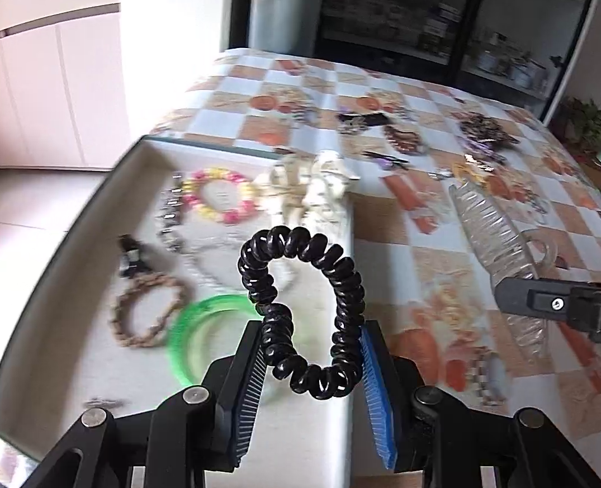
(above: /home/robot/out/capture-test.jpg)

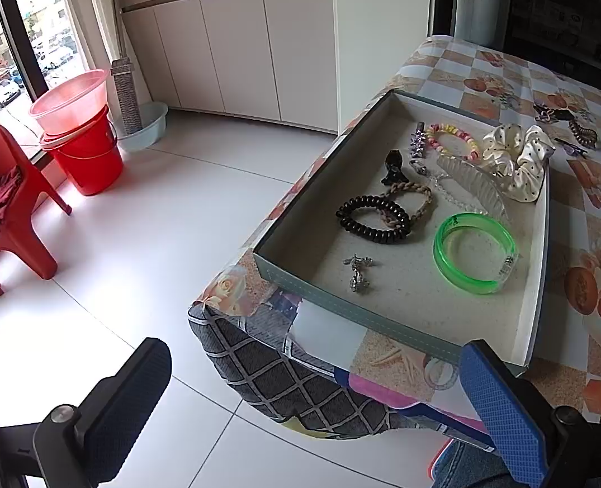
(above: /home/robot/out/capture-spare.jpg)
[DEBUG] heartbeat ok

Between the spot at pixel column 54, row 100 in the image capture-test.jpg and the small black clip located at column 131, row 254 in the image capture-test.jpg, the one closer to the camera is the small black clip located at column 131, row 254 in the image capture-test.jpg.
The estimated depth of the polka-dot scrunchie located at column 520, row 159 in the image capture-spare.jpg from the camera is 31 cm.
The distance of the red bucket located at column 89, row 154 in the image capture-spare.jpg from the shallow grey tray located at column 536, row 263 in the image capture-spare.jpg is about 149 cm.
